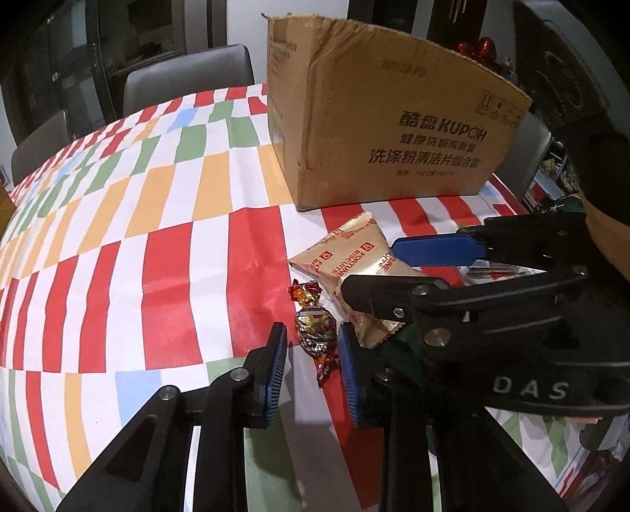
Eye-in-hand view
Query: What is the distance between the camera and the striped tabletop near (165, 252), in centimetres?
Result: 16 cm or so.
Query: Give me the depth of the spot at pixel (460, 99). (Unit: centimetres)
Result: 12 cm, roughly.
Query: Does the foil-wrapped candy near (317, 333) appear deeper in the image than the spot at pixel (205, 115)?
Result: No.
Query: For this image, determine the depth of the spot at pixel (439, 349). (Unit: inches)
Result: The depth is 2 in.
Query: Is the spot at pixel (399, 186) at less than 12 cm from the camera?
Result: No.
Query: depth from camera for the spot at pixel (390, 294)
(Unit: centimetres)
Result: I'd estimate 9 cm.
